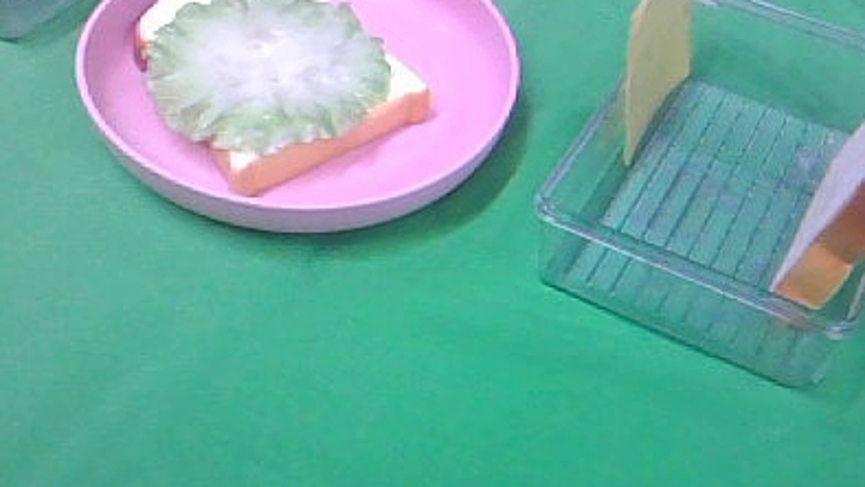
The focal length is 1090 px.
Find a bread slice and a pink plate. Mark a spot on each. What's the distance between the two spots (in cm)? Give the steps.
Bread slice: pixel (407, 104), depth ~ 52.1 cm
Pink plate: pixel (431, 16), depth ~ 57.4 cm
Offset in the image plane ~ 5.7 cm
Depth offset = 57.4 - 52.1 = 5.3 cm
Distance = sqrt(offset in the image plane**2 + depth offset**2) = sqrt(5.7**2 + 5.3**2) = 7.8 cm
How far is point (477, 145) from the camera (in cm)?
48.6
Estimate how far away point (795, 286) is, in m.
0.45
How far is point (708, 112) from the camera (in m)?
0.56
